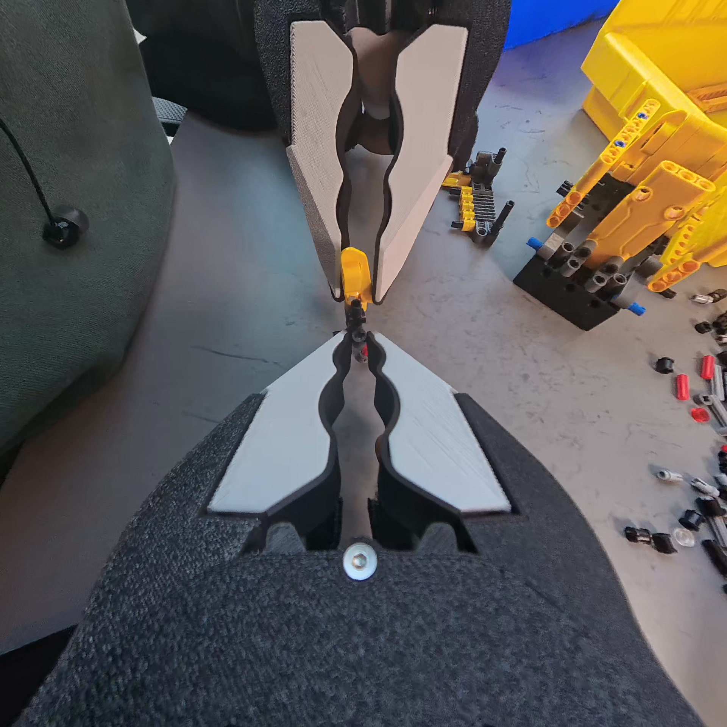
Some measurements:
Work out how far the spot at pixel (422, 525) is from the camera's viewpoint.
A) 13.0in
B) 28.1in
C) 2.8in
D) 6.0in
C
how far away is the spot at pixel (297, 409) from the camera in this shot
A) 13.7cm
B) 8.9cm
B
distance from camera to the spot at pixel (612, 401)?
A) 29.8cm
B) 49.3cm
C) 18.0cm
C
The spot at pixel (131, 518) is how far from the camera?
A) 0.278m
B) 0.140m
B
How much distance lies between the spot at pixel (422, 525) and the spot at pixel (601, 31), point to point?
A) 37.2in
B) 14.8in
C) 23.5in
B
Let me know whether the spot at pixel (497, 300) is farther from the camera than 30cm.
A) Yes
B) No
B
